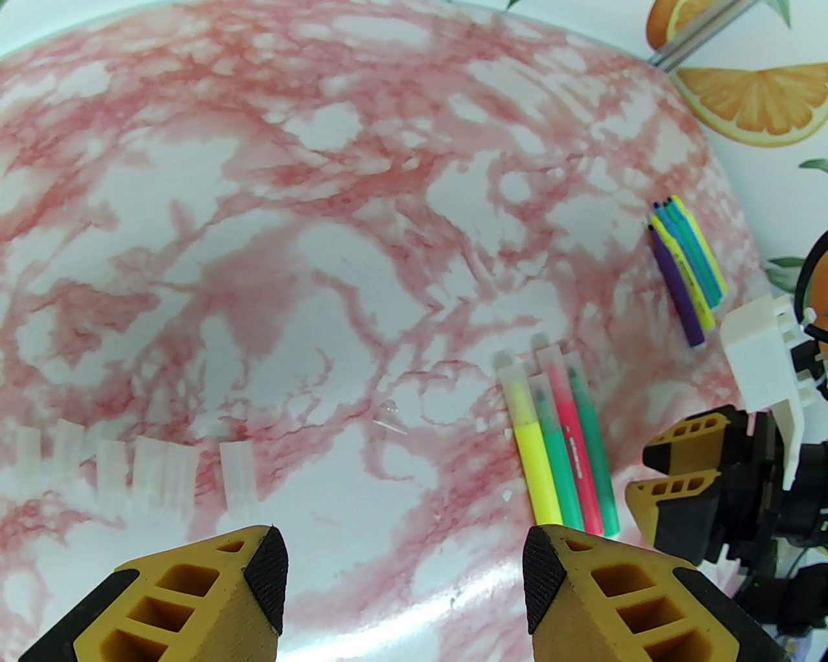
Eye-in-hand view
**Question:** Would the pink pen at (550, 357) mostly fit inside a crop of the image's right half?
**Answer:** yes

**Question:** After the yellow pen at (706, 318) and the pink pen at (550, 357) trade places, the yellow pen at (706, 318) ends up on which side of where it started in the image, right or left?
**Answer:** left

**Question:** If this photo were rotated a full 360 degrees, would the green pen at (541, 392) end up to the right or left of the purple pen at (668, 267)?
**Answer:** left

